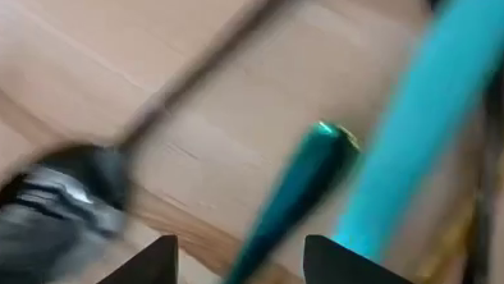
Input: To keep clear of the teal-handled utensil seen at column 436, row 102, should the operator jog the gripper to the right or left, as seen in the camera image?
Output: left
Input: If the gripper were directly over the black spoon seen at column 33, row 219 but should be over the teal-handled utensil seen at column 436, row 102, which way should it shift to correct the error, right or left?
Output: right
